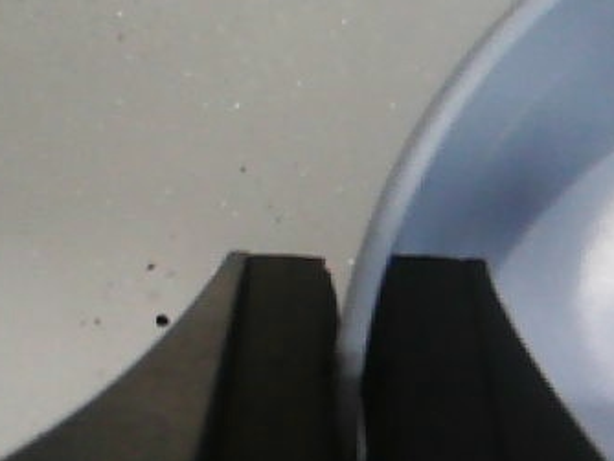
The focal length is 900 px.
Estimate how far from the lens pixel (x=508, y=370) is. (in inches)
3.7 inches

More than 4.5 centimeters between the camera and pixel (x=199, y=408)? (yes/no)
yes

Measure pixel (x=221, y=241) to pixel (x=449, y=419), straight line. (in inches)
3.6 inches

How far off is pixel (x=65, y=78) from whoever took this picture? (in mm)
165 millimeters

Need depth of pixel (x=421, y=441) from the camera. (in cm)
8.3 centimeters

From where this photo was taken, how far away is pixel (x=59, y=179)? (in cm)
17.1 centimeters

